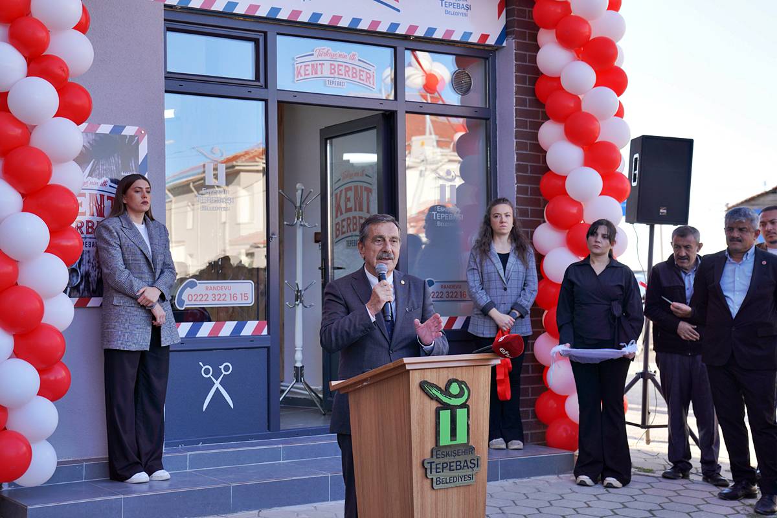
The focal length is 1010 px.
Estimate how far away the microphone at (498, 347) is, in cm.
425.0
